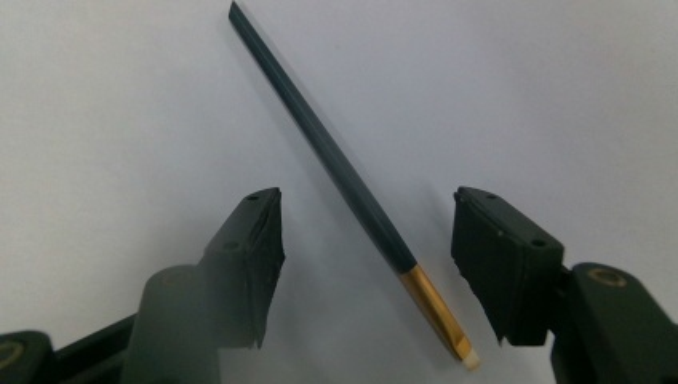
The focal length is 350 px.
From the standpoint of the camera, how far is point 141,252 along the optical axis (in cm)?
12.2

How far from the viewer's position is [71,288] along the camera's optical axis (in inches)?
4.83

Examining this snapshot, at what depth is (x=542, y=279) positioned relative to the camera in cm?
6.7

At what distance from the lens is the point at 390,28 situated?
4.71 inches

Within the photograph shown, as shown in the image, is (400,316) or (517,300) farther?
(400,316)

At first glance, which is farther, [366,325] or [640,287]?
[366,325]

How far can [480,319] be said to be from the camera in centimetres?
12.1

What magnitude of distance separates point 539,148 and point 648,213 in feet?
0.14

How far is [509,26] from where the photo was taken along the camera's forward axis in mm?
119

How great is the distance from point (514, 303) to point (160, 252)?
11.1 centimetres

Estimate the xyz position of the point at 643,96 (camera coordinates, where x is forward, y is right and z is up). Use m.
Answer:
(0.119, 0.105, 0.033)

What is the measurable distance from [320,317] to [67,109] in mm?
115

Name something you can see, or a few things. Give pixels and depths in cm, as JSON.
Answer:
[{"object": "dark pencil", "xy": [336, 160], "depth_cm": 11.7}]

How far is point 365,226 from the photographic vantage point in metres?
0.12

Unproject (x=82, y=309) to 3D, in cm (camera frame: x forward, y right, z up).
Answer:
(12.3, -9.1, -4.2)

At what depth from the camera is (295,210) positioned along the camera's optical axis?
0.398ft

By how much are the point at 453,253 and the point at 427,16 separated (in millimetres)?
81
